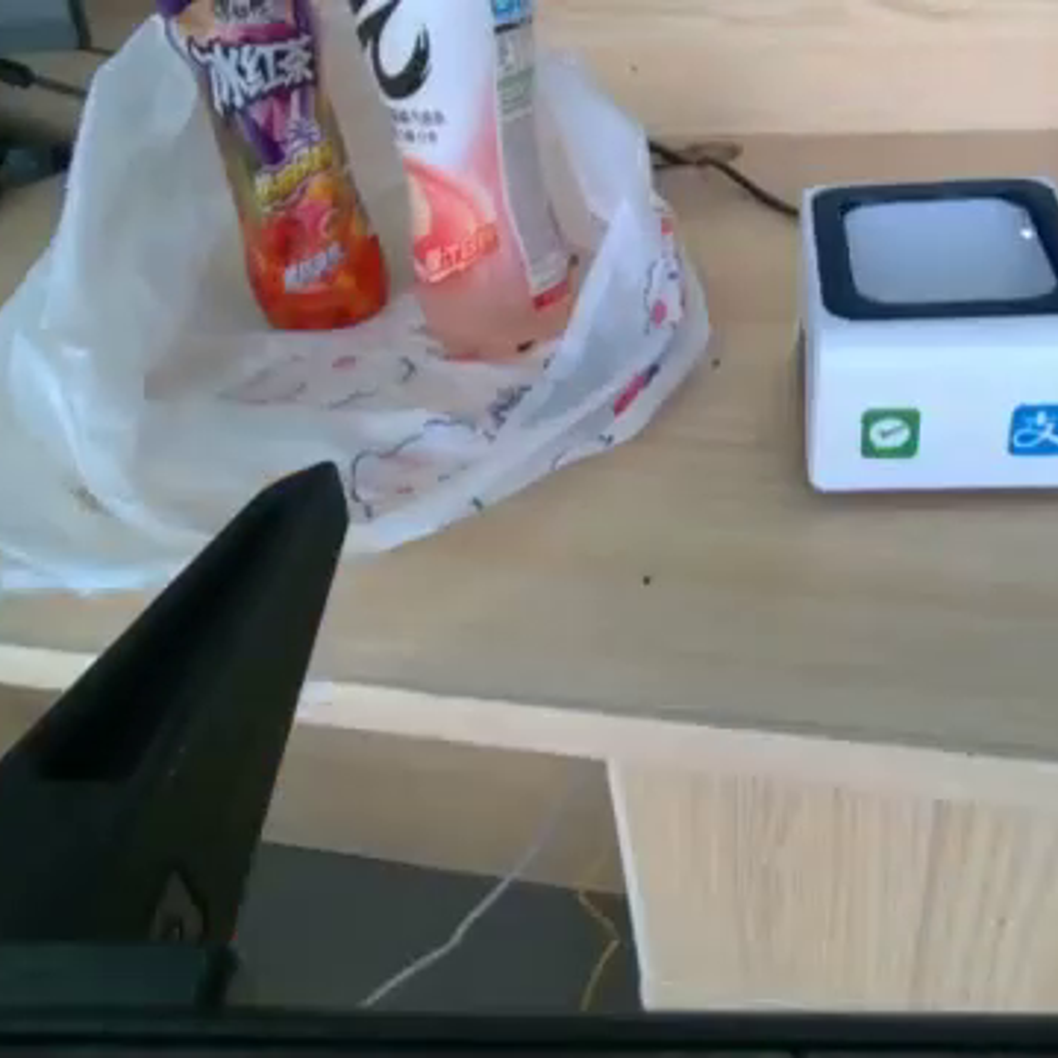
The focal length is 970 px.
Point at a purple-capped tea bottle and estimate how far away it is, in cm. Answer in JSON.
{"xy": [280, 163], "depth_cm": 41.6}
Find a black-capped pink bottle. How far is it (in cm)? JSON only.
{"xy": [471, 163], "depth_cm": 37.3}
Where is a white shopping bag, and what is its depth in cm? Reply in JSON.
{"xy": [221, 412], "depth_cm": 39.3}
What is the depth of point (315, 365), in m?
0.433
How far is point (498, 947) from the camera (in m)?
1.173
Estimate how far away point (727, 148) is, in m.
0.631
